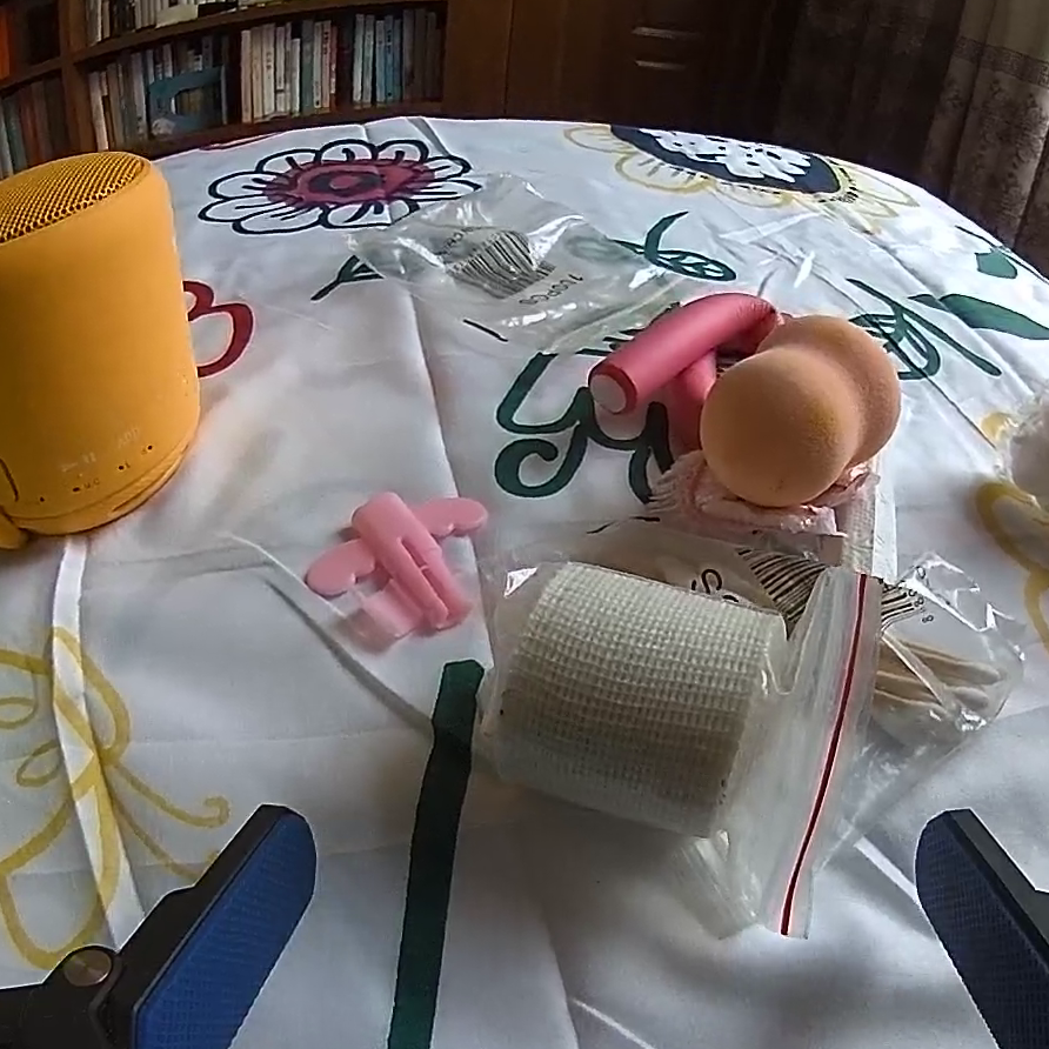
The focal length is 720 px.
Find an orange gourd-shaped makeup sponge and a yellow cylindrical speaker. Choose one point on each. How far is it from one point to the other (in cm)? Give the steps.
Orange gourd-shaped makeup sponge: pixel (810, 406), depth ≈ 14.0 cm
Yellow cylindrical speaker: pixel (46, 305), depth ≈ 10.3 cm
Offset across the image ≈ 15.5 cm
Depth offset = 14.0 − 10.3 = 3.7 cm
Total distance = √(offset across the image² + depth offset²) = √(15.5² + 3.7²) = 15.9 cm
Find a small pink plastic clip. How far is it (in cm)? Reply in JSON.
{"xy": [419, 592], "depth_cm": 14.8}
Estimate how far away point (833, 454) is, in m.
0.144
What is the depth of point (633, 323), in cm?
22.9
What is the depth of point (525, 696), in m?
0.104
